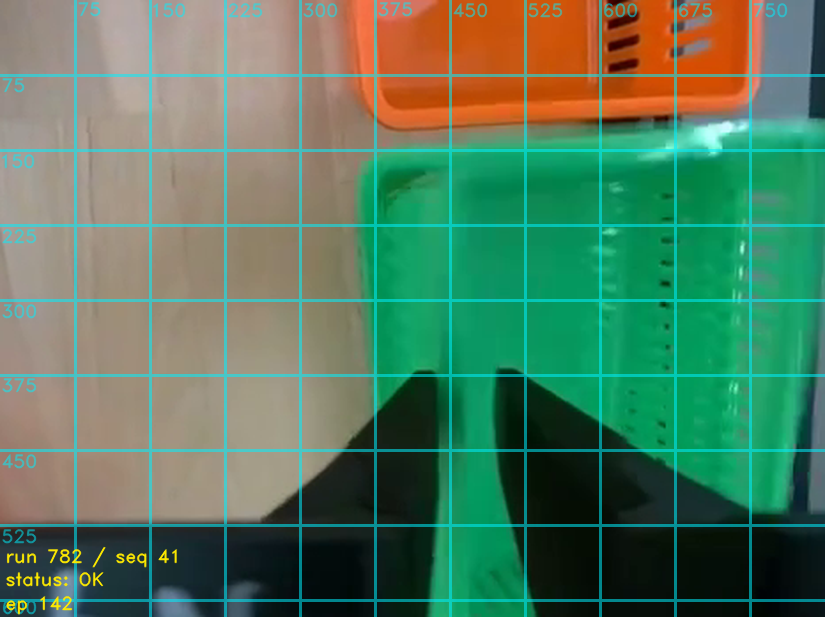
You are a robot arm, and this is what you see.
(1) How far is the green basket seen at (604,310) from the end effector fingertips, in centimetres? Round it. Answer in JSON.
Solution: {"estimate_cm": 10}
